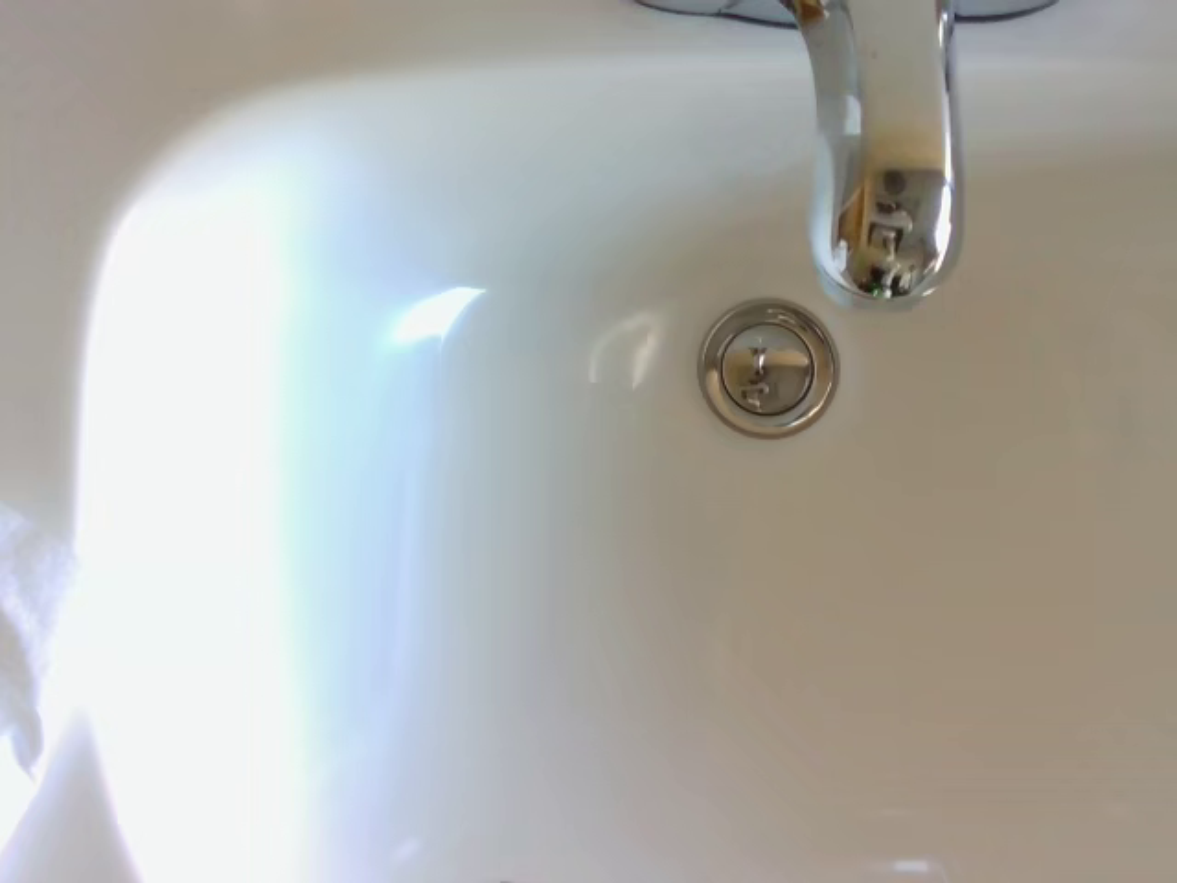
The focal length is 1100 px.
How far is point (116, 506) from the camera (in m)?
0.300
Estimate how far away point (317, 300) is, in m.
0.357
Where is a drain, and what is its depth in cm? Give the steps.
Location: (769, 359)
Edges: (699, 369), (837, 369)
Apparent span = 837 - 699 = 138 px
True span ≈ 5.5 cm
Distance = focal length × true span / apparent span = 1100 × 5.5 / 138 = 43.8 cm
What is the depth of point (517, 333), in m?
0.413
